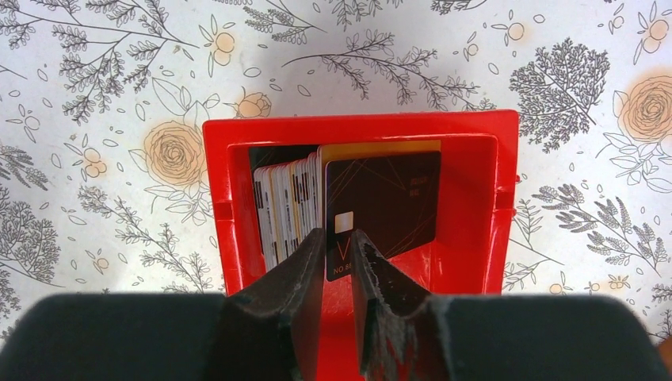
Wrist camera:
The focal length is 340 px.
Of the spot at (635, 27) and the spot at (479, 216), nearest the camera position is the spot at (479, 216).
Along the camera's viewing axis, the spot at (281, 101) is 20 centimeters out.
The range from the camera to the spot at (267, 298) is 8 centimeters.
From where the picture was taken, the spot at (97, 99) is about 20 centimeters away.
